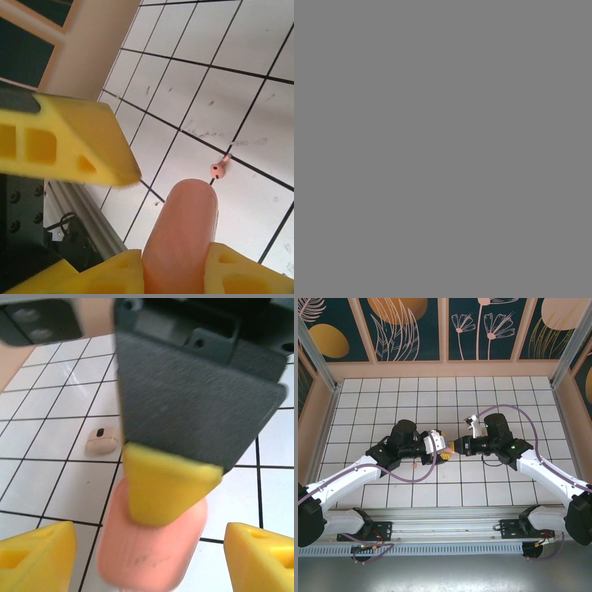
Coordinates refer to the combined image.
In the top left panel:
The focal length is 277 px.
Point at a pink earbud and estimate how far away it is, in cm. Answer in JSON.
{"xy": [219, 168], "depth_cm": 32.1}
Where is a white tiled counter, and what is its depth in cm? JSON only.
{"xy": [278, 96], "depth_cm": 30.2}
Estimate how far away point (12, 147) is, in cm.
8.8
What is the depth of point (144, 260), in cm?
8.2
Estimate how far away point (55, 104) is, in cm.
8.5
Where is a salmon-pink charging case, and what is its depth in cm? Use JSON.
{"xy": [181, 209], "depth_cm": 9.8}
